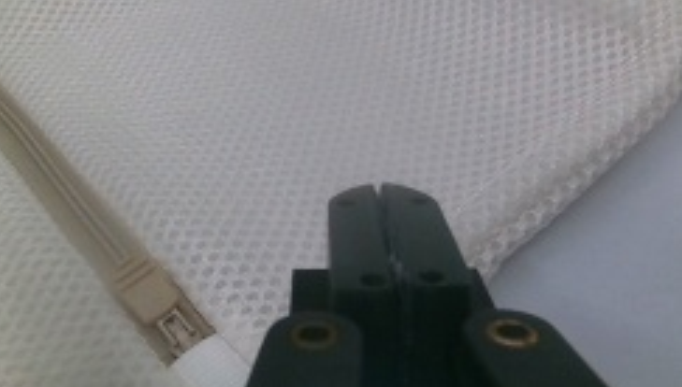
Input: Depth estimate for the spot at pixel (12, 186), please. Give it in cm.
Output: about 18.1 cm
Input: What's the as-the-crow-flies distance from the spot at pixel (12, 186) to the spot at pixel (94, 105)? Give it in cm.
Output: about 4.3 cm
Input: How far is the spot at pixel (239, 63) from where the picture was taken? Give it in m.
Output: about 0.223 m
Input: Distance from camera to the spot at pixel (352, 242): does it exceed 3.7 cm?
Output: yes
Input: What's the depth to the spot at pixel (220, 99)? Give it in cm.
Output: about 21.1 cm
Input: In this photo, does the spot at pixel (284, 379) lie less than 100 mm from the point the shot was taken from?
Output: yes
